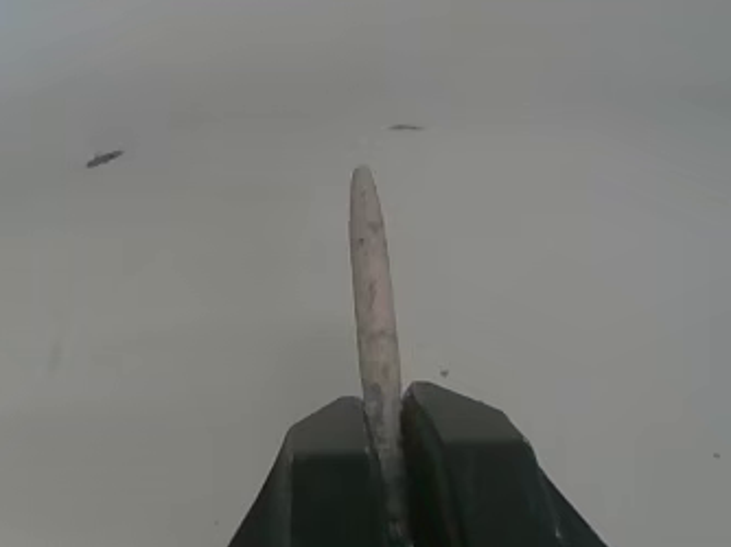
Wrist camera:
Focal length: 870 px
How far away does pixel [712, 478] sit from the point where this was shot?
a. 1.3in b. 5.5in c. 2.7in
b
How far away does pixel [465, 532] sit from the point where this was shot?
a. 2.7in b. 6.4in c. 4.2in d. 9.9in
a
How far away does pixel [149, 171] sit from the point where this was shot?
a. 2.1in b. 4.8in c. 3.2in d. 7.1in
d
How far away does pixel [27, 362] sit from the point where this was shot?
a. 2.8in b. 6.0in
b
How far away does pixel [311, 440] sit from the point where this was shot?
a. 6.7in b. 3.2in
b
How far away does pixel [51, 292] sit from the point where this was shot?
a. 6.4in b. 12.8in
a
